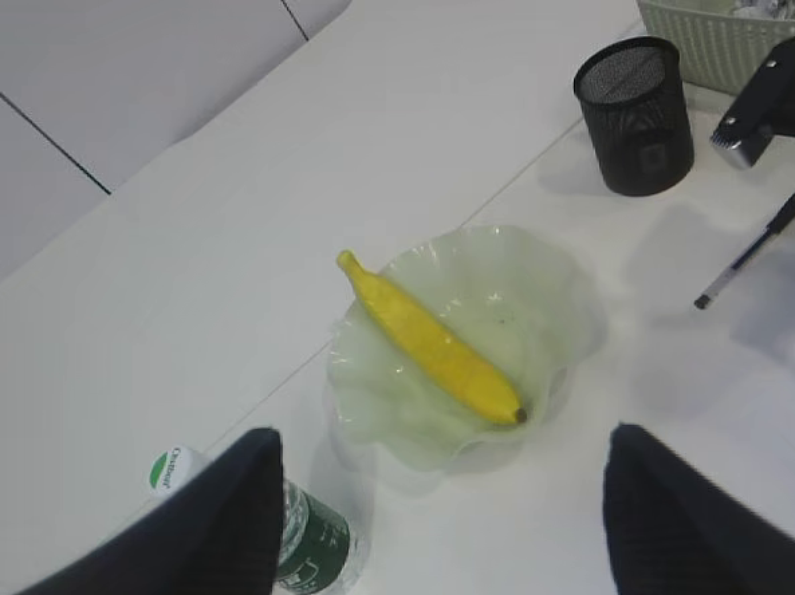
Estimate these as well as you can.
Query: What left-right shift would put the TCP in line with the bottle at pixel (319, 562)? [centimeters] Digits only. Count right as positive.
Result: -7.7
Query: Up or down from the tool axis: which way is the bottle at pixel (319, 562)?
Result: down
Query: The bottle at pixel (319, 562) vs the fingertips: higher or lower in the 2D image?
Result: Lower
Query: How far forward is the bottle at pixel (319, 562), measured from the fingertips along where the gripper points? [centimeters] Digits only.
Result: 24.6
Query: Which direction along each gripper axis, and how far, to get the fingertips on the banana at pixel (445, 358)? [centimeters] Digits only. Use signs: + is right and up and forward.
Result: (0.7, -15.9, 37.2)
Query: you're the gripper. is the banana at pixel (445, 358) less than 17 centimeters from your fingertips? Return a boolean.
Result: False
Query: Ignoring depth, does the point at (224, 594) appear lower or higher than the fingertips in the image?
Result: Lower
